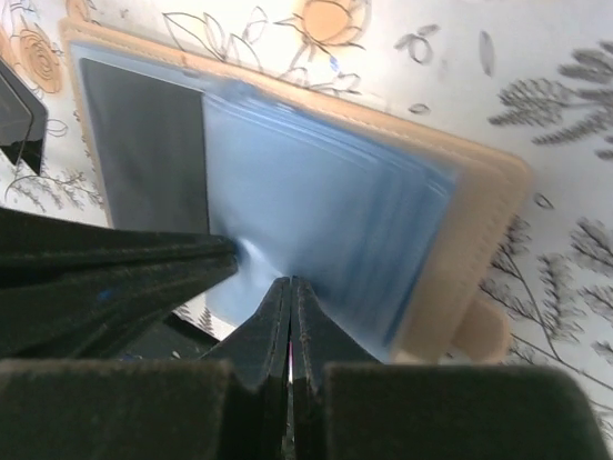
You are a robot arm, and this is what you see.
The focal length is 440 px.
viewer distance to pixel (393, 131) (millimeters): 111
viewer distance to pixel (113, 162) (millimeters): 172
viewer distance to pixel (532, 320) (millimeters): 117
viewer distance to pixel (293, 365) (millimeters): 79
